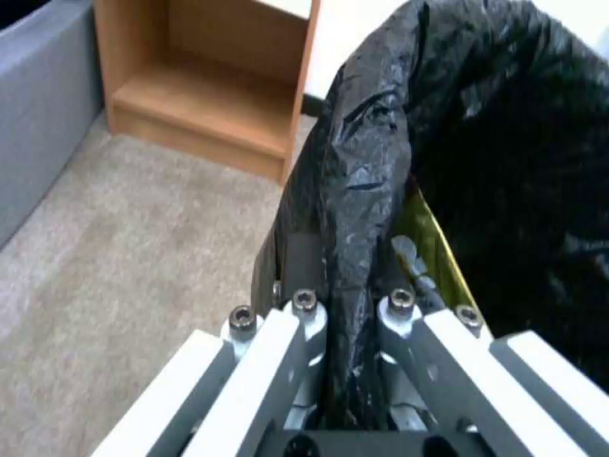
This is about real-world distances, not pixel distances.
Operator: Kindly provide the distance between pixel <541, 99> and pixel <465, 417>.
Robot: Roughly 175mm.
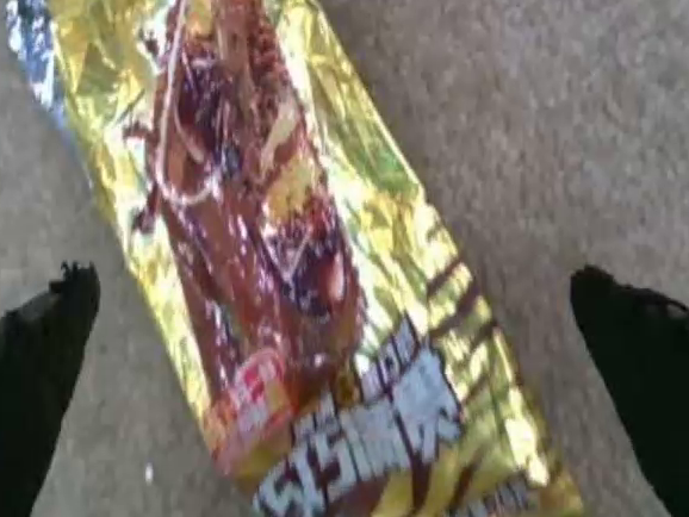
Operator: Kindly provide the distance between the gold wrapper seen at <267, 216> and pixel <498, 81>.
Robot: Roughly 63mm.
